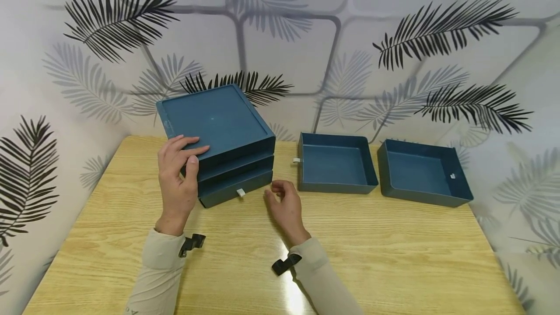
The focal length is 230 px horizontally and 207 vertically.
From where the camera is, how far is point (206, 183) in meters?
0.513

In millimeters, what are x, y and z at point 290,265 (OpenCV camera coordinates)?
(23, 247, 468)

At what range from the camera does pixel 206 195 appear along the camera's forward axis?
20.94 inches

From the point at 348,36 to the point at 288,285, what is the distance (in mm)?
578

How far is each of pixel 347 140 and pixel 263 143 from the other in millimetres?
345

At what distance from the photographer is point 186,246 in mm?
402

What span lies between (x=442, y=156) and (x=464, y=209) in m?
0.176

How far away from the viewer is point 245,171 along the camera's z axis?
1.753 ft

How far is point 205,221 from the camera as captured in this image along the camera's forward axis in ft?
1.821

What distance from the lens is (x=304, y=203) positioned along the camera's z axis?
59.1cm

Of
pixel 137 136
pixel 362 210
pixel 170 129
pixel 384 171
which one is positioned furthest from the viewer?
pixel 137 136

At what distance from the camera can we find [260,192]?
60.3 centimetres

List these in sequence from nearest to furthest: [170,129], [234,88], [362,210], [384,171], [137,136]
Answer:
[170,129]
[234,88]
[362,210]
[384,171]
[137,136]

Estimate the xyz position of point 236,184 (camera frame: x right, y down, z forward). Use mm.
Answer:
(-104, 72, 552)

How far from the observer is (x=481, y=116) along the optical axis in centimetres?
57.3

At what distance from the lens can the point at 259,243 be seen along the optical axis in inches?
20.85

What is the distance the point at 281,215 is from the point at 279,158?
22.4cm

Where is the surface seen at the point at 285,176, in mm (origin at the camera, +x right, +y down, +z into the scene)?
(19, 60, 647)

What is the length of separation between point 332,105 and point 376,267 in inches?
17.52

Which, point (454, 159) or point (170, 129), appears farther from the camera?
point (454, 159)

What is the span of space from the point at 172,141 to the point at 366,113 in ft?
1.607

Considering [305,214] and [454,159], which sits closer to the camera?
[305,214]
